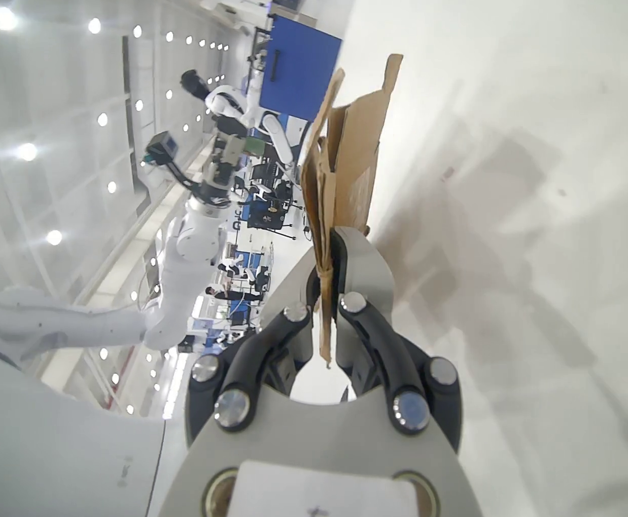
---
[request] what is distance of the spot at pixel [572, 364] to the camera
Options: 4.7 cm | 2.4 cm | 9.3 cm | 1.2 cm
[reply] 9.3 cm
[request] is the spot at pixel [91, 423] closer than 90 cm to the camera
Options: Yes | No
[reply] Yes
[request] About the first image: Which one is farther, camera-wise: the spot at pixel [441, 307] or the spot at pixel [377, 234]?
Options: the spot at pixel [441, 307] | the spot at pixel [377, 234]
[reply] the spot at pixel [377, 234]
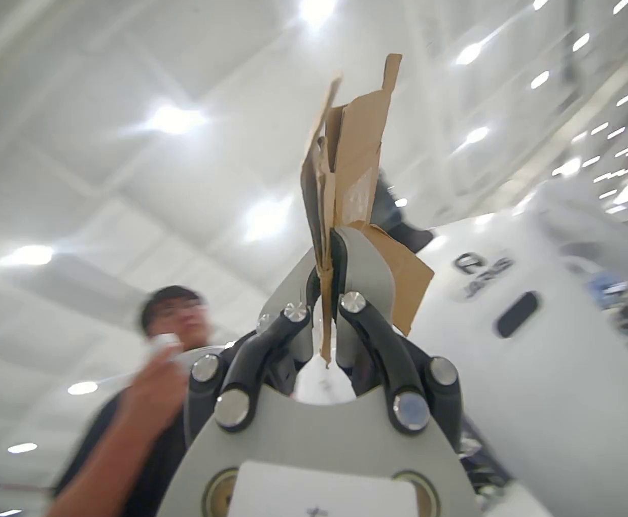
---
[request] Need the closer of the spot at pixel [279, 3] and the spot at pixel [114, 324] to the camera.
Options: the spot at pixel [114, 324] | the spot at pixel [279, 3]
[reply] the spot at pixel [279, 3]
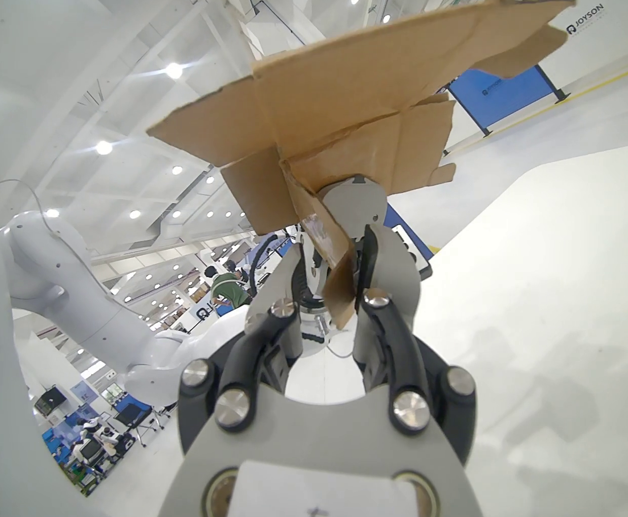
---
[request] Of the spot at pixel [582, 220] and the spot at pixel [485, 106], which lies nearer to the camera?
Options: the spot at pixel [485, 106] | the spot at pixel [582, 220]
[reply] the spot at pixel [582, 220]
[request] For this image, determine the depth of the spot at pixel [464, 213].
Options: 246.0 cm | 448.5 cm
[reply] 246.0 cm
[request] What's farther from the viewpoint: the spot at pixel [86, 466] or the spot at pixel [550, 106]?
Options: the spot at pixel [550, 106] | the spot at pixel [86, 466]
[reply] the spot at pixel [86, 466]
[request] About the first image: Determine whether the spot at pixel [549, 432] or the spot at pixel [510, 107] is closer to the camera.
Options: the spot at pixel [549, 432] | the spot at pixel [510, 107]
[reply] the spot at pixel [549, 432]
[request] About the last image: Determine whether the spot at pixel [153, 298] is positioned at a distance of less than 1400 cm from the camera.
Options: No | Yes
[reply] Yes
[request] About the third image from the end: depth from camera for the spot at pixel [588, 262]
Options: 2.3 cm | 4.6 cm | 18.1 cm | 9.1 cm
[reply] 9.1 cm
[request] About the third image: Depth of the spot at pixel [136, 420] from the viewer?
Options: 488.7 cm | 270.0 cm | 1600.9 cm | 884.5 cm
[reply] 488.7 cm
